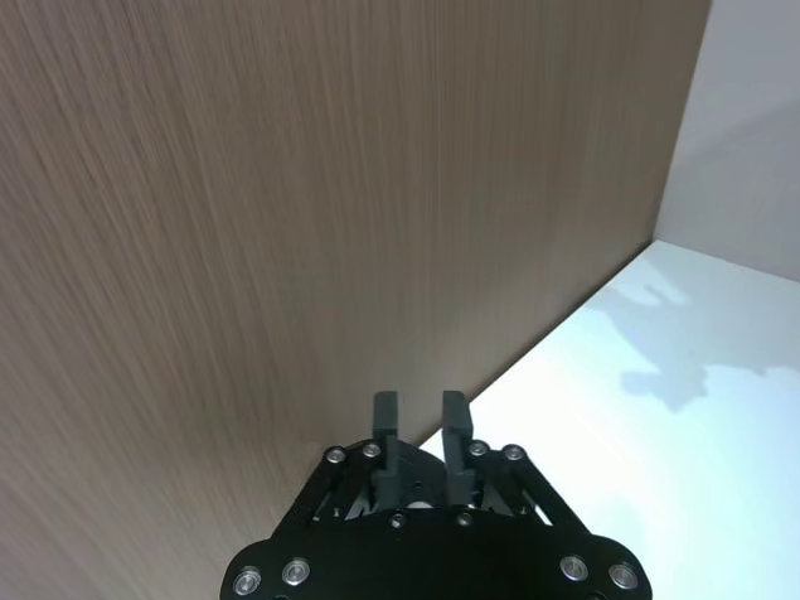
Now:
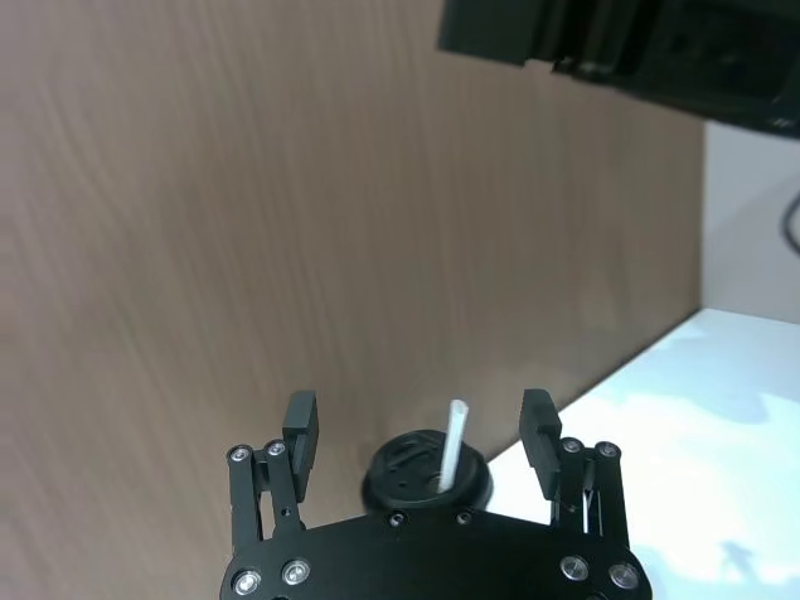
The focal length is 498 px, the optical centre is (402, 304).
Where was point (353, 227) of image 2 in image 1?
[290, 158]
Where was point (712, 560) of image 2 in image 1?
[683, 557]
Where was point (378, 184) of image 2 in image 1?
[330, 90]
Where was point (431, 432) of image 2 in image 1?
hidden
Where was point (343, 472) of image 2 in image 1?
[271, 477]
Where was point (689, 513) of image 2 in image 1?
[657, 498]
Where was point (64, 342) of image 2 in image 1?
out of view
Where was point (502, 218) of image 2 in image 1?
[487, 143]
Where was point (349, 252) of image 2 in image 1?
[283, 197]
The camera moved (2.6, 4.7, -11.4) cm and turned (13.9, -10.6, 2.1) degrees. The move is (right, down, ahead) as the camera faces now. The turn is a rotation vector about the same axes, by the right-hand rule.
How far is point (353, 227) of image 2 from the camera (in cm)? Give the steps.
In image 1: (290, 158)
Lens distortion: small
With the camera's turn undone = (290, 158) rotated by (-13.9, 10.6, -2.1) degrees = (384, 287)
Disparity in y = 287 - 227 = 60 px
Pixels from centre = 287 - 304 = -17 px
Depth = (focal length * move down - pixels from centre * move ahead) / disparity = (498 * 4.7 - (-17) * (-11.4)) / 60 = (2340.6 - 193.8) / 60 = 2146.8 / 60 = 35.8 cm
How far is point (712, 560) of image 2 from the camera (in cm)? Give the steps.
In image 1: (683, 557)
Lens distortion: small
With the camera's turn undone = (683, 557) rotated by (-13.9, 10.6, -2.1) degrees = (912, 778)
Disparity in y = 778 - 560 = 218 px
Pixels from centre = 778 - 304 = 474 px
Depth = (focal length * move down - pixels from centre * move ahead) / disparity = (498 * 4.7 - 474 * (-11.4)) / 218 = (2340.6 - (-5403.6)) / 218 = 7744.2 / 218 = 35.5 cm
